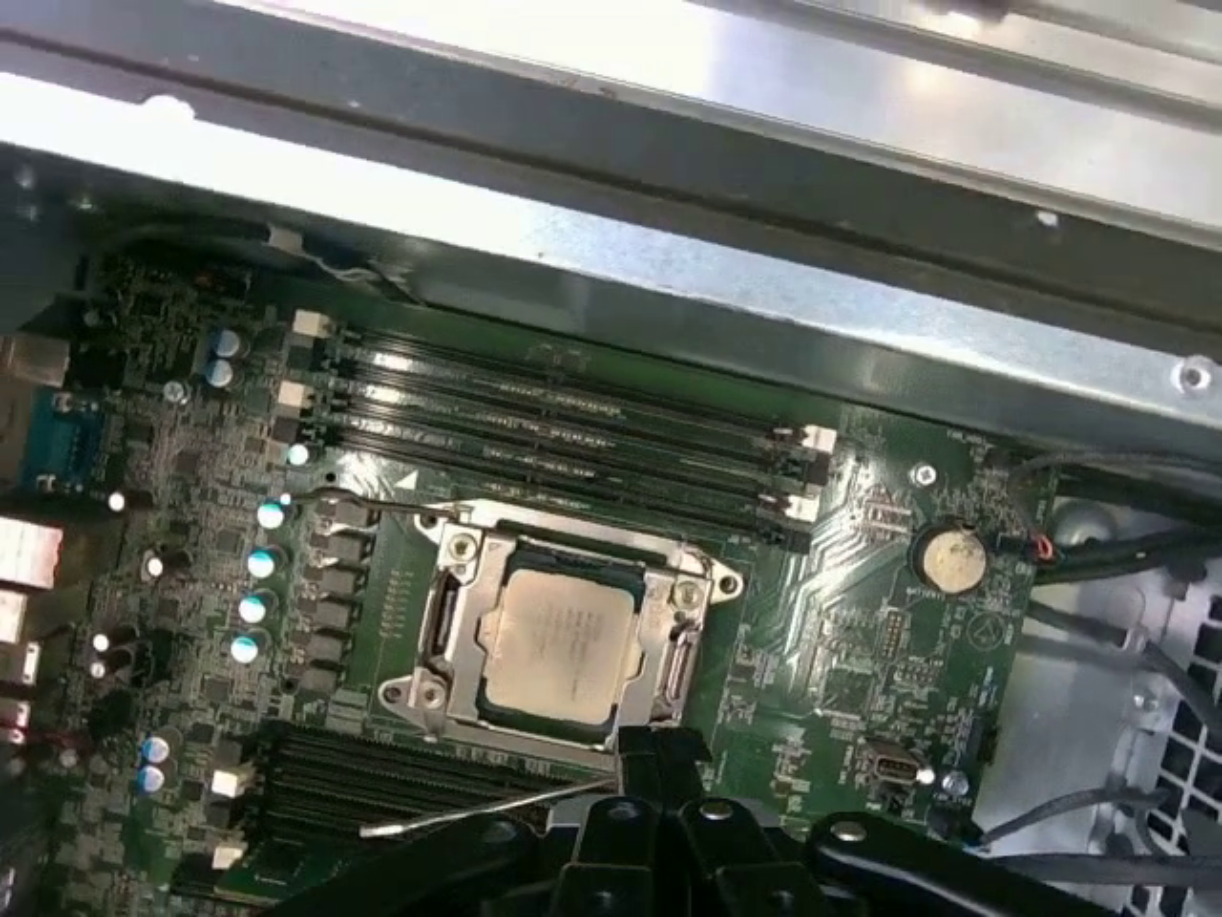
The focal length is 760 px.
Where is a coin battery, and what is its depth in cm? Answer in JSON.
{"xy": [946, 554], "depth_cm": 23.5}
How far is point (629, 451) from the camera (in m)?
0.234
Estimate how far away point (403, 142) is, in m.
0.081
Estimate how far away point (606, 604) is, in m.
0.230
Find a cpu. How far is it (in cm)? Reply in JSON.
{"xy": [558, 640], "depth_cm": 23.0}
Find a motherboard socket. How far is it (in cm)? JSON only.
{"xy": [442, 621], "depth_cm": 23.2}
